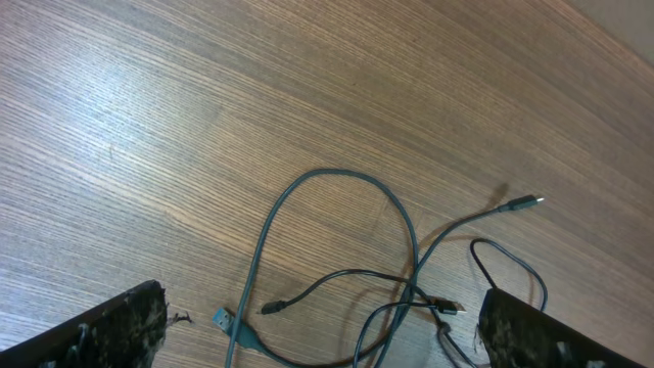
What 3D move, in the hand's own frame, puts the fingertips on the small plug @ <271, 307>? left 4.6 cm; down 13.9 cm; forward 13.0 cm
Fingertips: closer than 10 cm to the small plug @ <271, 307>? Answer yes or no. no
